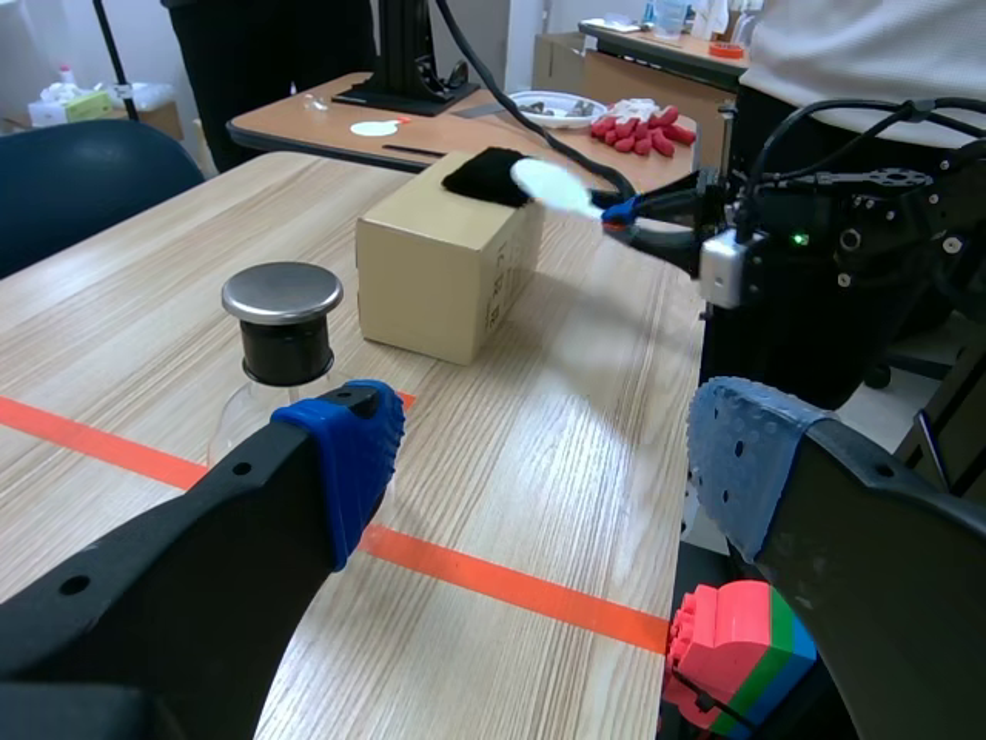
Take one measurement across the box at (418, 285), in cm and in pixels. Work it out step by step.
True size ~ 13.6 cm
Edge pixels: (377, 339), (482, 202)
Size in pixels = sqrt((482 - 377)**2 + (339 - 202)**2) = 173 px
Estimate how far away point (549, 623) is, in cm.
31.2
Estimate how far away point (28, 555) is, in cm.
32.1
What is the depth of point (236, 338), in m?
0.49
